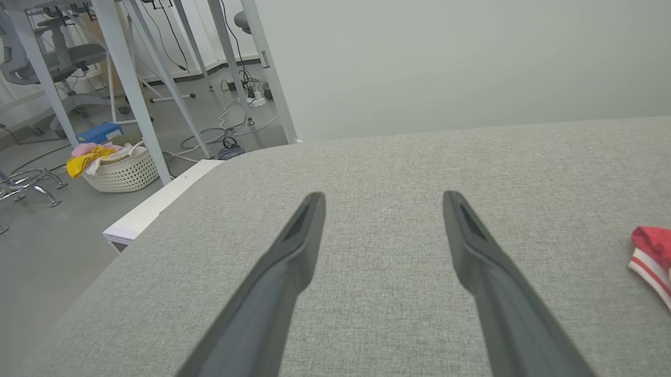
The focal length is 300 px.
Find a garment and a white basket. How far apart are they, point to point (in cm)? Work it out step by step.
Garment: at (75, 165), depth: about 105.5 cm
White basket: at (126, 174), depth: about 109.3 cm
Gap across the image: about 17.8 cm
Depth gap = 109.3 - 105.5 = 3.8 cm
Distance = sqrt(gap across the image^2 + depth gap^2) = sqrt(17.8^2 + 3.8^2) = 18.2 cm
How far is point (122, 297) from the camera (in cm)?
25.6
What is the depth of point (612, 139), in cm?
33.2
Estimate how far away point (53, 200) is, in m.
1.297
